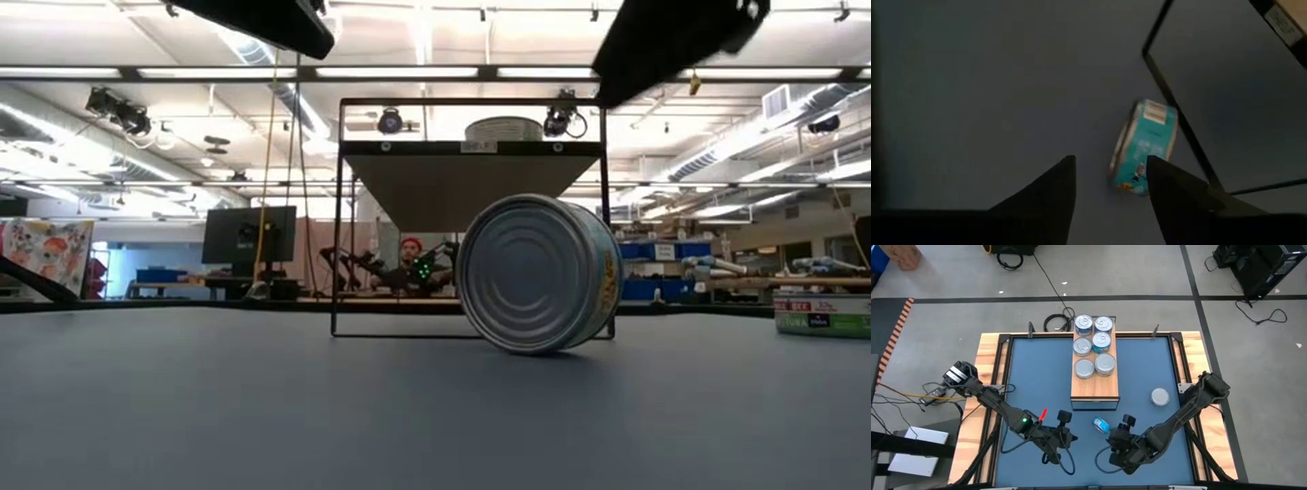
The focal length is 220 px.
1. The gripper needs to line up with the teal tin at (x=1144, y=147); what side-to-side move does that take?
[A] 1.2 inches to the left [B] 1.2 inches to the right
B
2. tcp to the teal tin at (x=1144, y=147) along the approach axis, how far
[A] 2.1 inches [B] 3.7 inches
A
